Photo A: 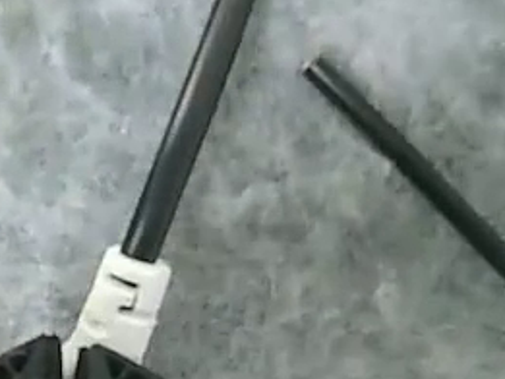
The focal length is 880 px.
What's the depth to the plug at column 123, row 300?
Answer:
Maybe 13.6 cm.
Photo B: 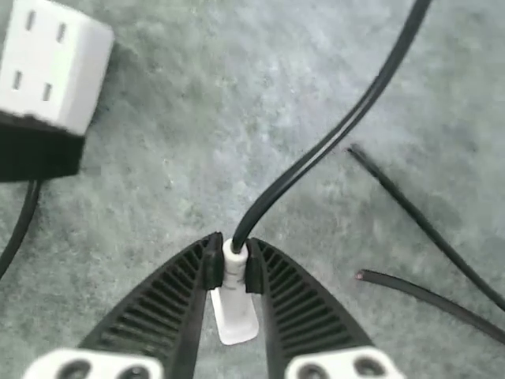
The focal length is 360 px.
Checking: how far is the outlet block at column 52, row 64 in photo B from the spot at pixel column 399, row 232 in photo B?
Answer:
About 15.9 cm, straight-line.
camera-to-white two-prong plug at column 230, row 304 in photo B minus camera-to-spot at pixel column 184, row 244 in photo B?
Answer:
Around -2.3 cm, I think.
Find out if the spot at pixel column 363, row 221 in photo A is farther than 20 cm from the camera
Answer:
No.
